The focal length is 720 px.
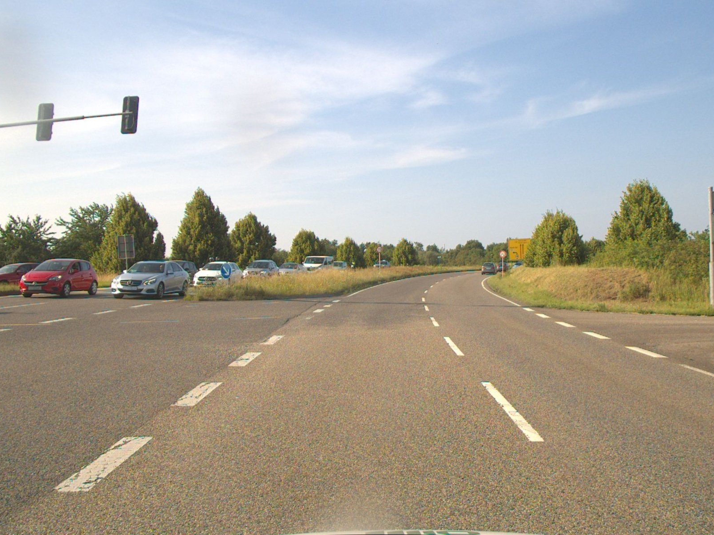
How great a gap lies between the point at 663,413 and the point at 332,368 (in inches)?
185

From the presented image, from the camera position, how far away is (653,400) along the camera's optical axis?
8.35 meters

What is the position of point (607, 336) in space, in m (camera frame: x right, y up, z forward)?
(5.60, -1.48, 15.96)

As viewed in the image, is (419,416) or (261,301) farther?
(261,301)

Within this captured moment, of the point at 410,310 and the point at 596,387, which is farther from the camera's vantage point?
the point at 410,310

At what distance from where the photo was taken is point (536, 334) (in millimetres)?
16146

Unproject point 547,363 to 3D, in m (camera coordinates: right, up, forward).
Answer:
(3.02, -1.45, 11.33)

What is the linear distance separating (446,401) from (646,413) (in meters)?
2.13

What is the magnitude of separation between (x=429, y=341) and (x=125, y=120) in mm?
18497

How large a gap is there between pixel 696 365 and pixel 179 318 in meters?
12.9

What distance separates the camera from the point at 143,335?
586 inches

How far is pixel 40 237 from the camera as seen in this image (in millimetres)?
79531

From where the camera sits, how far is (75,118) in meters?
28.2

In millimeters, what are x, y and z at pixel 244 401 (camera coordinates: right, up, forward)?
(-1238, -1412, 8020)

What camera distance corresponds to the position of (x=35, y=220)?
7778 cm

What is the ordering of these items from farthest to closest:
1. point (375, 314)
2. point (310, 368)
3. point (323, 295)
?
point (323, 295), point (375, 314), point (310, 368)

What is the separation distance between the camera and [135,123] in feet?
92.4

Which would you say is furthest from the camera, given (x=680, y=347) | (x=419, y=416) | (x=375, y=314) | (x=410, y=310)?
(x=410, y=310)

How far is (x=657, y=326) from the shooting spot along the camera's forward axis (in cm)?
1867

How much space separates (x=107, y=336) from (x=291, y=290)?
1557 cm

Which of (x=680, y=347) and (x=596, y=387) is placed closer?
(x=596, y=387)

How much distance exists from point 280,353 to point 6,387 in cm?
449

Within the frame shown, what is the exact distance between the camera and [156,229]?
69.1 meters
